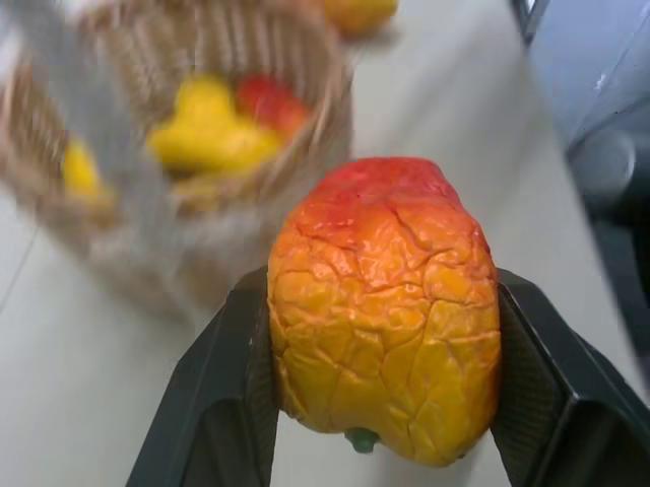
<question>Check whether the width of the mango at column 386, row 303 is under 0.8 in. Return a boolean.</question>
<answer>false</answer>
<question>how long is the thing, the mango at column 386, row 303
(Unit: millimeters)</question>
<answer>I'd say 59 mm.</answer>
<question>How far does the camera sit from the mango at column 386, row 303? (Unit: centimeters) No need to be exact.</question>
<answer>Looks like 6 cm.</answer>
